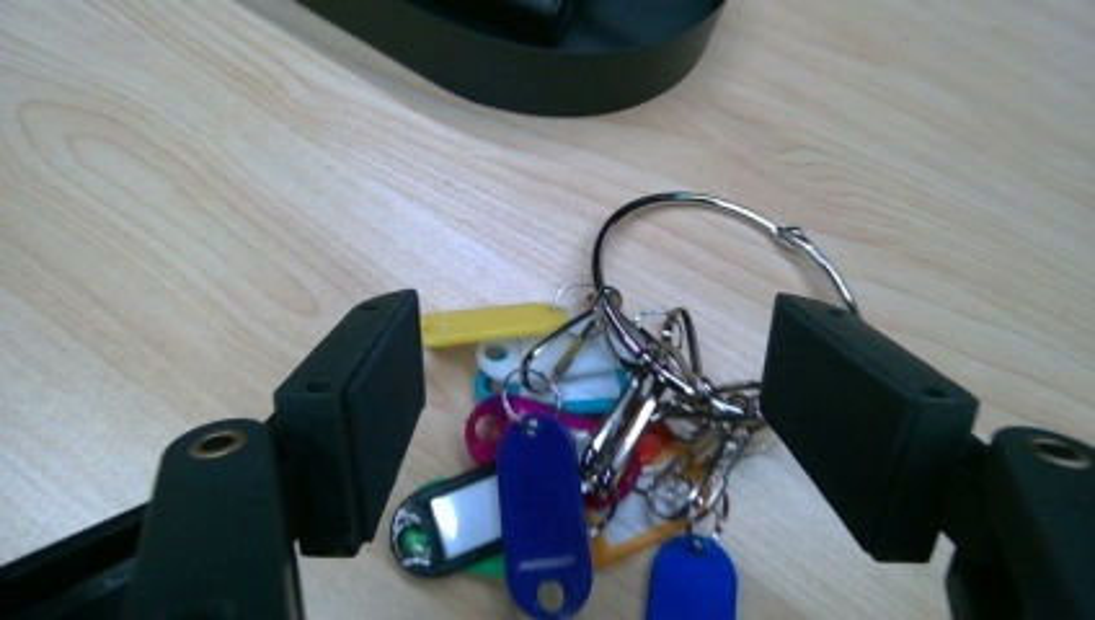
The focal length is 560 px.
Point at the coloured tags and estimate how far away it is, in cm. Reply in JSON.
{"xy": [543, 497], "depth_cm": 13.3}
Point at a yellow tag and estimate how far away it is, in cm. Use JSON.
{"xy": [499, 321], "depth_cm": 15.7}
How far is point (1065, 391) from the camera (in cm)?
18.7
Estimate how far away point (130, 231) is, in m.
0.170
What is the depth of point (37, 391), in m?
0.148
